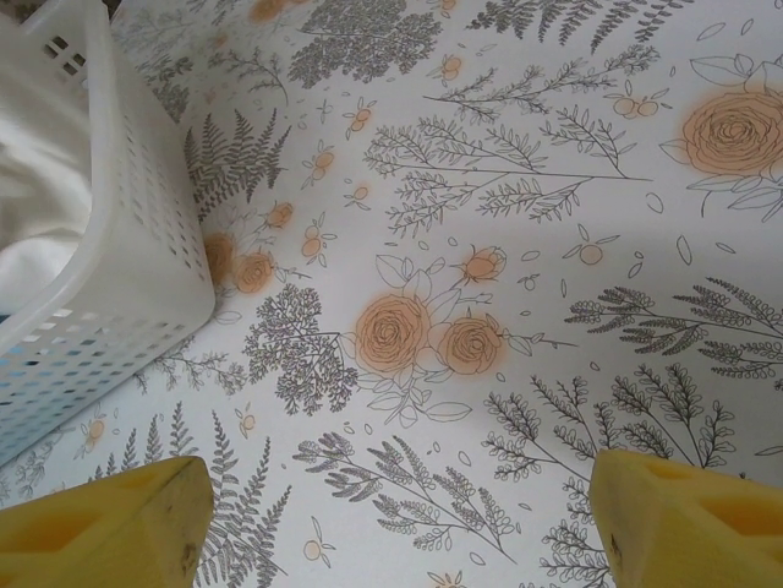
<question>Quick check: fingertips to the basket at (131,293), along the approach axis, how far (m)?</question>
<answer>0.133 m</answer>
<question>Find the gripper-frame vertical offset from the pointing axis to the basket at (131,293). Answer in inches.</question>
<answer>0.9 in down</answer>
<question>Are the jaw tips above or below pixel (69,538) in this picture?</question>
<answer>above</answer>
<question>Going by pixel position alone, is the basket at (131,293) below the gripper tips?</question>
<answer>no</answer>
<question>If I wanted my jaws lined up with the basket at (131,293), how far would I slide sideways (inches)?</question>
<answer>4.9 in left</answer>
